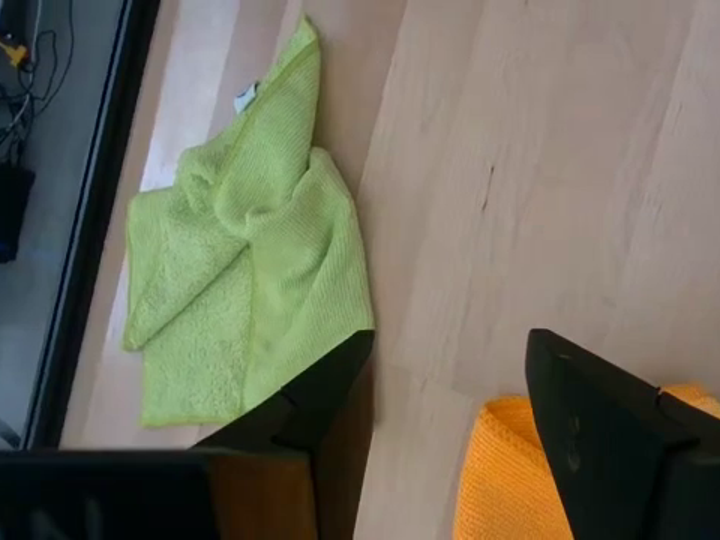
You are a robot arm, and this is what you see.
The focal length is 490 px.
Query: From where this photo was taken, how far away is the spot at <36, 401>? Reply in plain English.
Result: In this image, the depth of the spot at <36, 401> is roughly 41.7 centimeters.
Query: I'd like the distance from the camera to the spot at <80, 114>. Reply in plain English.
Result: The spot at <80, 114> is at a depth of 241.1 centimeters.
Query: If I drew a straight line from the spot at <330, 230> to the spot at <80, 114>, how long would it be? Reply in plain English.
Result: Between the spot at <330, 230> and the spot at <80, 114>, the distance is 261.2 centimeters.
